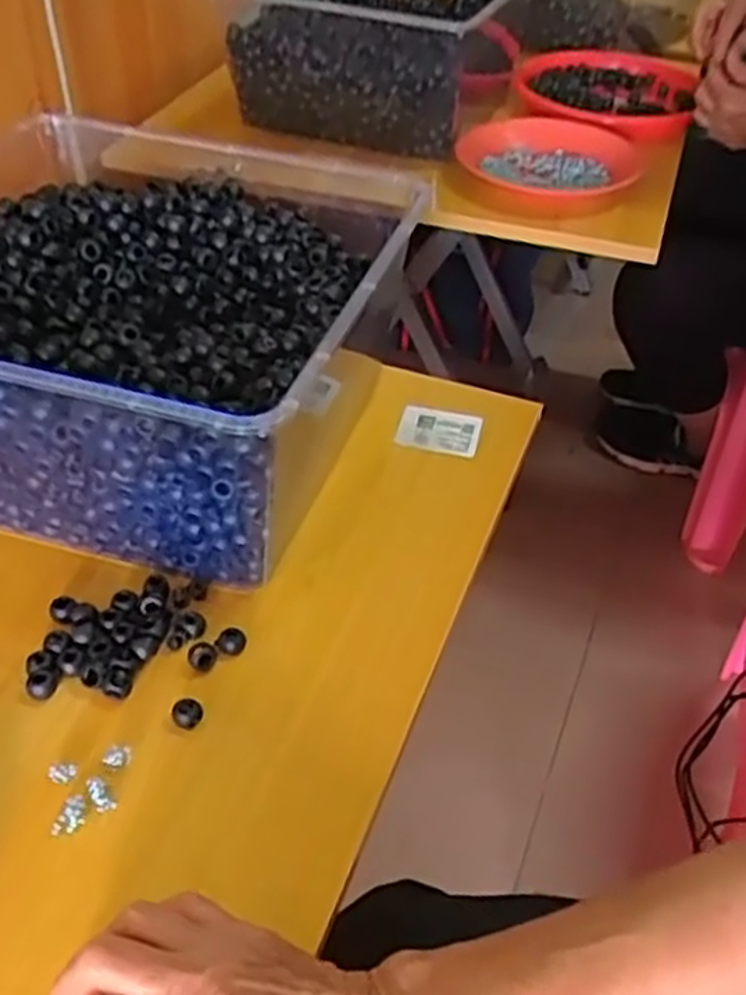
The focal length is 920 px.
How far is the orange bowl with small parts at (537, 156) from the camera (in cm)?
98.9
